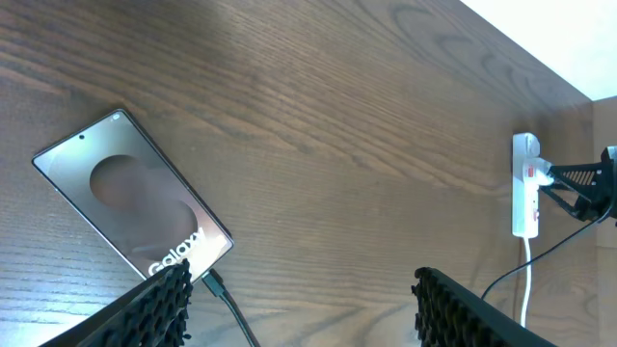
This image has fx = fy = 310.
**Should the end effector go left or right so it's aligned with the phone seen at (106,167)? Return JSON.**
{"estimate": "left"}

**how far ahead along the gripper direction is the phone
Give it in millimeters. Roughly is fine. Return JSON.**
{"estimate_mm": 167}

